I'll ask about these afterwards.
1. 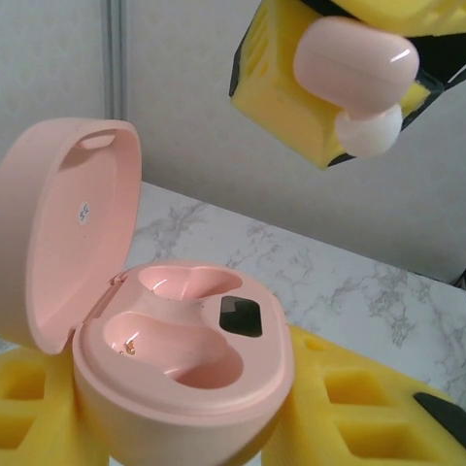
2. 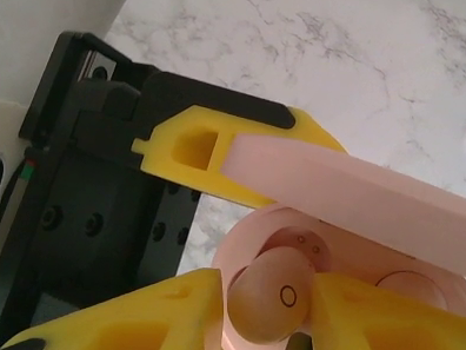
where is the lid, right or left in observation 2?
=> right
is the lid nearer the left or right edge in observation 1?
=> left
